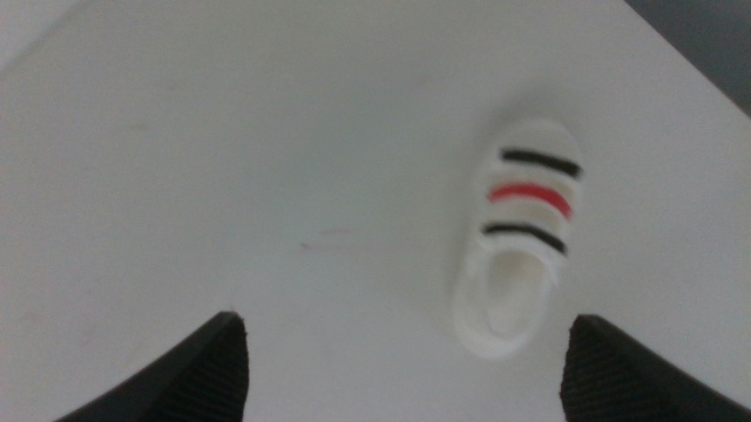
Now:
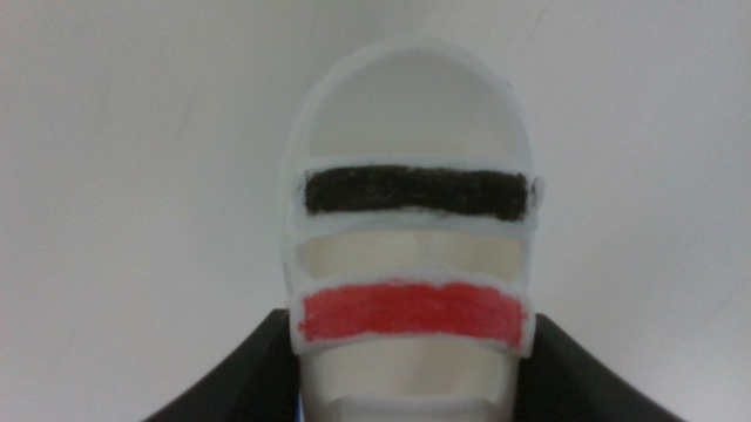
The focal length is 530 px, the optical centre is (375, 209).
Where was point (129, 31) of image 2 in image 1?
[122, 311]
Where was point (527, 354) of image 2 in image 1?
on the gripper
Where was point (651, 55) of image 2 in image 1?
[419, 389]
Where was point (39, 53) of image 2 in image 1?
[66, 312]
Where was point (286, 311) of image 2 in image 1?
on the gripper
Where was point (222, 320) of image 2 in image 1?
out of view
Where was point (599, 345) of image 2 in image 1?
out of view
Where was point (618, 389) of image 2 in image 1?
on the gripper
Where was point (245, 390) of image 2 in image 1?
on the gripper
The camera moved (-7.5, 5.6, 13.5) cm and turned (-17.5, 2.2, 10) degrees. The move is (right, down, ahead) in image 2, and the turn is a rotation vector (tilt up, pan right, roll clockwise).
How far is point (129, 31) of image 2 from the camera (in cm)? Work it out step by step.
Same point in image 1: (122, 311)
Lens distortion: small
Without the rotation = (122, 311) rotated by (17.5, -2.2, -10) degrees = (111, 193)
Disparity in y = 193 - 31 = 162 px
Pixels from centre = 193 - 209 = -16 px
Depth = (focal length * move down - pixels from centre * move ahead) / disparity = (530 * 5.6 - (-16) * 13.5) / 162 = (2968 - (-216)) / 162 = 3184 / 162 = 19.7 cm
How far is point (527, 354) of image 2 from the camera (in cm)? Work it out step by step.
Same point in image 1: it moves with the camera, so can't triangulate
Estimated depth ~ 10.8 cm
